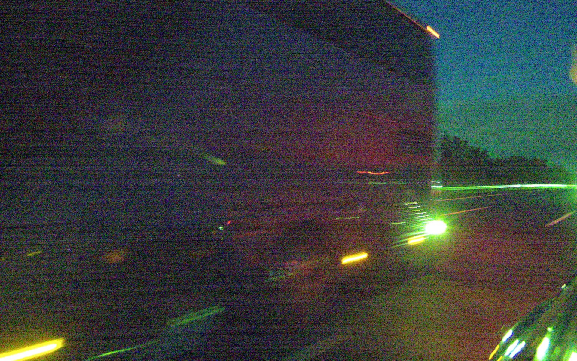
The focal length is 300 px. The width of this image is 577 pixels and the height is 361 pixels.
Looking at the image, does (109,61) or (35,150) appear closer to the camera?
(35,150)

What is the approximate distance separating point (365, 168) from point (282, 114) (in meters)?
1.38

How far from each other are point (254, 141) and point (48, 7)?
1488mm

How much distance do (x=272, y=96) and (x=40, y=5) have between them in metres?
1.62

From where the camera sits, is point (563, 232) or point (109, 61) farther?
point (563, 232)

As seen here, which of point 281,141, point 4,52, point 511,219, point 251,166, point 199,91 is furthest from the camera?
point 511,219

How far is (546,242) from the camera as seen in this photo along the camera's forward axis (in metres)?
7.07

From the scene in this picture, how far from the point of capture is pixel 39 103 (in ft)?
5.17

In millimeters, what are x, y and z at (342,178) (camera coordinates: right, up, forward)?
(636, -12, 3282)

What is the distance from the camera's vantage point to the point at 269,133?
2638 millimetres

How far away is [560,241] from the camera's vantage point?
7.13 meters

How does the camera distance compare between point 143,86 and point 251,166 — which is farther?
point 251,166

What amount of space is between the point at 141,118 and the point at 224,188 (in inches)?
30.0

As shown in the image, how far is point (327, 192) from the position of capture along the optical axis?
3.13m

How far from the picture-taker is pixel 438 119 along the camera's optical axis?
4.91 meters

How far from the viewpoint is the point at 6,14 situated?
1512mm

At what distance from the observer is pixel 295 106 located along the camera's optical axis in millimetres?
2846

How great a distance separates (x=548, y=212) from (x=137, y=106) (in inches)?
682

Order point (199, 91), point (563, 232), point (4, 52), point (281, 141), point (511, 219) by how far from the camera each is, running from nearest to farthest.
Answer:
1. point (4, 52)
2. point (199, 91)
3. point (281, 141)
4. point (563, 232)
5. point (511, 219)

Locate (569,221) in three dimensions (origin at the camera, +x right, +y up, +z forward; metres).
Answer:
(10.06, -1.52, 10.54)

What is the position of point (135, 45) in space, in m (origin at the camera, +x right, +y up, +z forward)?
(-0.95, 0.81, 1.90)

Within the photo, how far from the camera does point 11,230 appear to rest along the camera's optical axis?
5.02 ft

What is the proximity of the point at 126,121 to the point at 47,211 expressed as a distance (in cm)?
65
